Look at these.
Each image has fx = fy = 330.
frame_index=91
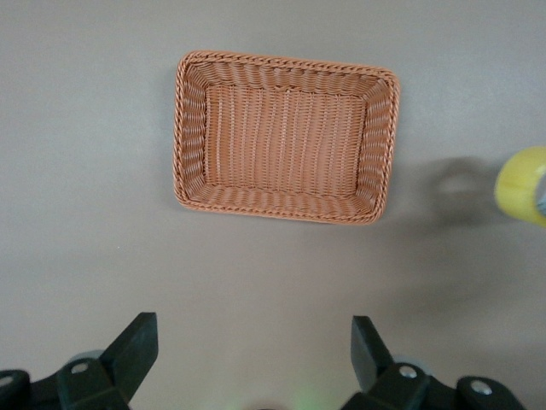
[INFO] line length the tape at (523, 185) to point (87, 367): 0.44 metres.
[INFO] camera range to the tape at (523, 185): 0.37 metres.
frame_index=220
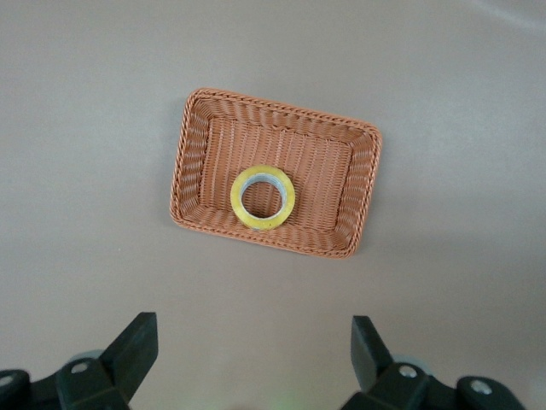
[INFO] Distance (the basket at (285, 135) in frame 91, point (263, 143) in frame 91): 0.04 metres.
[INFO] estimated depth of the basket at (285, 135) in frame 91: 0.51 metres.
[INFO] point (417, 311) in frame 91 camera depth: 0.57 metres.
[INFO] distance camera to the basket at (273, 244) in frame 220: 0.54 metres.
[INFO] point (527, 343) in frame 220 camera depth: 0.62 metres.
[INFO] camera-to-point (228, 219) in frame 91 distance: 0.54 metres.
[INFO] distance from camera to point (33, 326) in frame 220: 0.61 metres.
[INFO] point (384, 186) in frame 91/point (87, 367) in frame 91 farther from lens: Point (384, 186) in frame 91.
